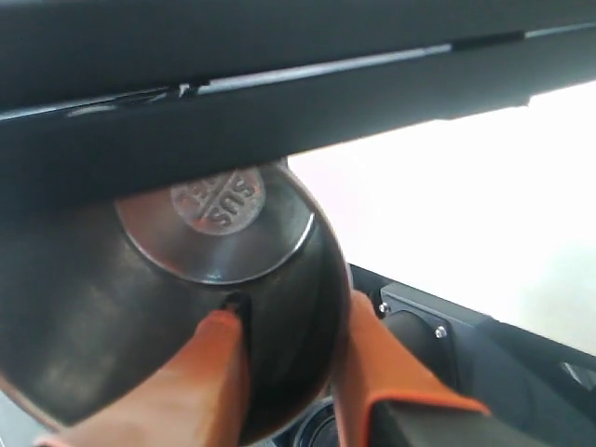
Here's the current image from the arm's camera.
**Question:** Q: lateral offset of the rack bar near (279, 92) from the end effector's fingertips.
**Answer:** Best guess: 0.1in to the left.

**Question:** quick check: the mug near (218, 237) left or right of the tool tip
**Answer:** left

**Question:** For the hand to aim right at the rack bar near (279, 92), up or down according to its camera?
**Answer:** The answer is up.

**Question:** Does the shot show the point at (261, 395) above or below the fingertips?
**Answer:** In the shot, the point at (261, 395) is below the fingertips.

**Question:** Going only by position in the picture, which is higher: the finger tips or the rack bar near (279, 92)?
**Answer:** The rack bar near (279, 92) is higher in the picture.

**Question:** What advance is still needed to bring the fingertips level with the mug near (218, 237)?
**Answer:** 1.6in.

